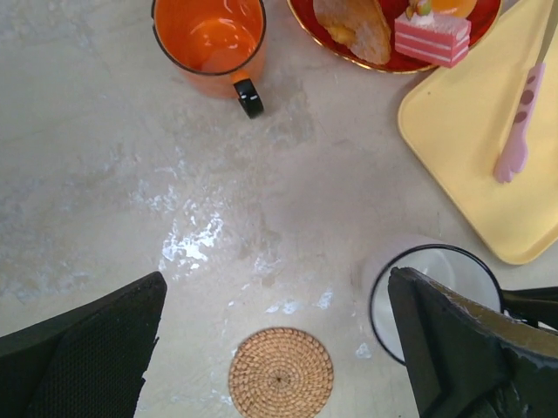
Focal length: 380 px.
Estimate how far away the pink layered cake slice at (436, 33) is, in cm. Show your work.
Physical size ≈ 7.1 cm
Endpoints: (395, 21), (469, 44)
Apparent size = √((469 − 395)² + (44 − 21)²) = 77 px
Depth = focal length × physical size / apparent size = 380 × 7.1 / 77 = 35.0 cm
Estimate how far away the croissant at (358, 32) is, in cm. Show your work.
Physical size ≈ 6.1 cm
Endpoints: (328, 32), (391, 32)
Apparent size = 391 − 328 = 63 px
Depth = focal length × physical size / apparent size = 380 × 6.1 / 63 = 36.8 cm
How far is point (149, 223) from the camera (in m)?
0.372
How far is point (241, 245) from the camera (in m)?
0.380
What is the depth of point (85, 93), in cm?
36.2
